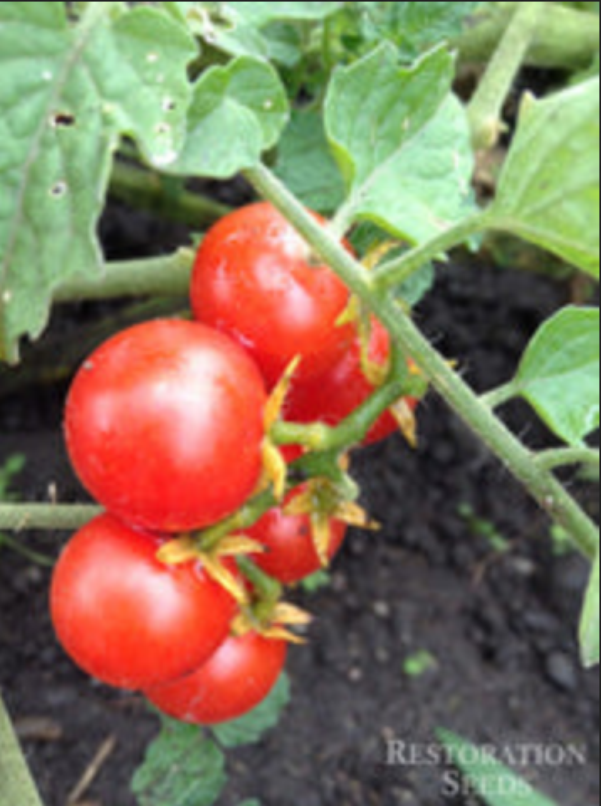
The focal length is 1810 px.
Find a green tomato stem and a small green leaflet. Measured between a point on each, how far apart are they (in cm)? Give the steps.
Green tomato stem: pixel (348, 427), depth: about 24.5 cm
Small green leaflet: pixel (402, 143), depth: about 24.9 cm
Gap in the image plane: about 4.0 cm
Depth gap = 24.9 - 24.5 = 0.4 cm
Distance = sqrt(gap in the image plane^2 + depth gap^2) = sqrt(4.0^2 + 0.4^2) = 4.0 cm
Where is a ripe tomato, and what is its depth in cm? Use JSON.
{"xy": [168, 425], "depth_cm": 23.3}
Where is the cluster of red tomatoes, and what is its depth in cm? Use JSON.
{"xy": [203, 471], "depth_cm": 23.5}
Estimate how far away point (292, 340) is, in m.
0.246
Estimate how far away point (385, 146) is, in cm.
24.9
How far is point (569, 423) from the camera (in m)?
0.246
